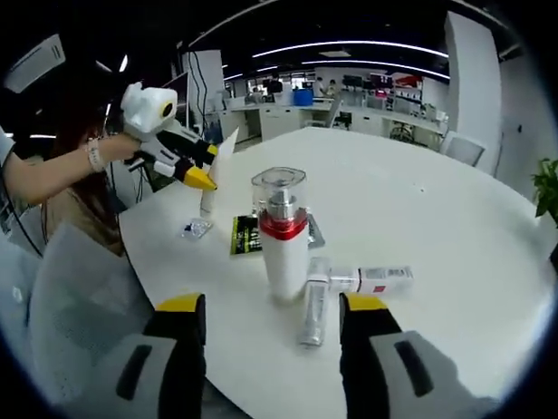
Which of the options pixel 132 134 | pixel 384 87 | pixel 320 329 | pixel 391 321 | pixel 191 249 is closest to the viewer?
pixel 391 321

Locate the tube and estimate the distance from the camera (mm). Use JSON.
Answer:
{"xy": [216, 170], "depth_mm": 259}

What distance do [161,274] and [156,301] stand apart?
57mm

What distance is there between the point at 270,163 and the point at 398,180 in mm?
415

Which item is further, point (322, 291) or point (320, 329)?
point (322, 291)

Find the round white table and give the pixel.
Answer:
(438,201)

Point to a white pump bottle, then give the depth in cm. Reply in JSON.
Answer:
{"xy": [283, 238], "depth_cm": 16.4}

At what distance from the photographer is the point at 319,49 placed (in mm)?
4037

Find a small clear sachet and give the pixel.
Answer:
[196,228]

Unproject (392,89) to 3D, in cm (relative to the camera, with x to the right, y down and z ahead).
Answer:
(280.9, -293.6, 337.6)

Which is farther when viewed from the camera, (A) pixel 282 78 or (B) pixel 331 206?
(A) pixel 282 78

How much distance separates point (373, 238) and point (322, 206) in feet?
0.44

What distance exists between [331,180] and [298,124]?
7.798 feet

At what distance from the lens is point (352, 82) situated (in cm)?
414.2

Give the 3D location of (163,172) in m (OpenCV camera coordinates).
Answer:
(-0.162, -0.052, 0.231)

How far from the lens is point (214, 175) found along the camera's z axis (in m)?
0.26

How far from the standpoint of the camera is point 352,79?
161.15 inches

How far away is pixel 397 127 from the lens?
359.7cm

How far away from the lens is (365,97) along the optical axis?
3.34 metres

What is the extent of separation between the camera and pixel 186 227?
0.38m

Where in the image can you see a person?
[49, 192]

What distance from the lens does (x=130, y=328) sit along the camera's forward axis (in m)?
0.17

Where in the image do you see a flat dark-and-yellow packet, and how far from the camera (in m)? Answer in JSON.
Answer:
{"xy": [247, 236], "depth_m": 0.340}
